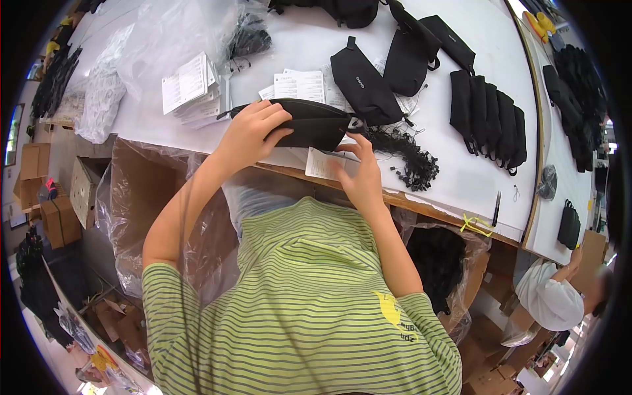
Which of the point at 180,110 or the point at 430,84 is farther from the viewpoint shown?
the point at 430,84

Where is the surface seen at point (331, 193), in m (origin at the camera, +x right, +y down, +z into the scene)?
(0.042, -0.016, 0.495)

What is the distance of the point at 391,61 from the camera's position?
1.093ft

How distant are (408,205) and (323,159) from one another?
8.54 inches

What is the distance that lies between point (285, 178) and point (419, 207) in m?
0.341

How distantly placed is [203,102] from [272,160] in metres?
0.183

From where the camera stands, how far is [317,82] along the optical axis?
363 millimetres

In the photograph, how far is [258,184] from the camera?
1.637 ft

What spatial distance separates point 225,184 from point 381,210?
0.407 m

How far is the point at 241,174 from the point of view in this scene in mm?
522

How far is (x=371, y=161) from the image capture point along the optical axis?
315mm

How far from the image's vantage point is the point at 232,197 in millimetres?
480

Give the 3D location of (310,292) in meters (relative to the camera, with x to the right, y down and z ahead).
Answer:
(-0.005, 0.122, 0.250)

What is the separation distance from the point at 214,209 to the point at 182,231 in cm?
44.9

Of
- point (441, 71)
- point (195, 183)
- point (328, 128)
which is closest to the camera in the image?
point (195, 183)

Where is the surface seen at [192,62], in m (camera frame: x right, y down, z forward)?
(-0.230, -0.260, 0.264)

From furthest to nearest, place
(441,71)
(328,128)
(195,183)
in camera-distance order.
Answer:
(441,71) → (328,128) → (195,183)

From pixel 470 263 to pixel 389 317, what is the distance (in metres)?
0.893

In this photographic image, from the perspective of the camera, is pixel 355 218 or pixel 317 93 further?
pixel 355 218

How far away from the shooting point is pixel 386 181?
0.405 m

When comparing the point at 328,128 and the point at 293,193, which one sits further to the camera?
the point at 293,193

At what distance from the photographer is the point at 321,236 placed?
0.345 meters

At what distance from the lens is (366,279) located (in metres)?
0.317
